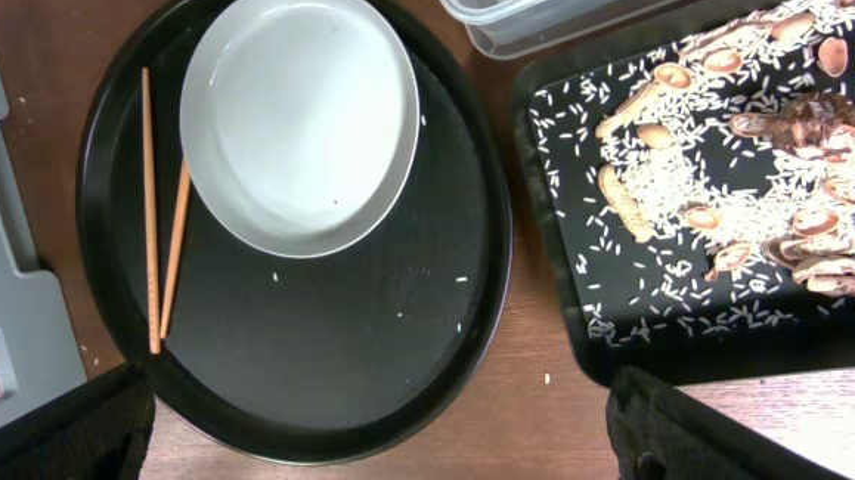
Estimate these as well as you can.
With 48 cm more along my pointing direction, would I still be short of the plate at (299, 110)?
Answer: No.
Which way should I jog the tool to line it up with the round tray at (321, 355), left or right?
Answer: Left.
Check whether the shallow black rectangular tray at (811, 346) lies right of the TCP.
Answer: Yes.
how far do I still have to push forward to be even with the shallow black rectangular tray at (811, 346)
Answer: 0.124 m.
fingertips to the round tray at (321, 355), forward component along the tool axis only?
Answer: 0.214 m.
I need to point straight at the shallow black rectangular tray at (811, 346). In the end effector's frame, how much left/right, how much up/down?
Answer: Right: 0.222 m, down: 0.092 m.
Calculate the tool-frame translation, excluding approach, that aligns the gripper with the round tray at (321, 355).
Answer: Left: 0.045 m, down: 0.177 m.
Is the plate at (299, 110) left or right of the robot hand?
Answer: Left.
